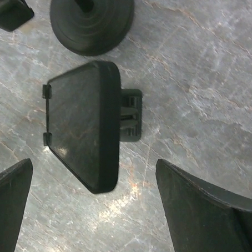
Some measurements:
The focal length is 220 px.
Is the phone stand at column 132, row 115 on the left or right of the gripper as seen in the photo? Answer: right
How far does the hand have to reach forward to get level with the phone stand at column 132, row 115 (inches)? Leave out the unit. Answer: 4.0
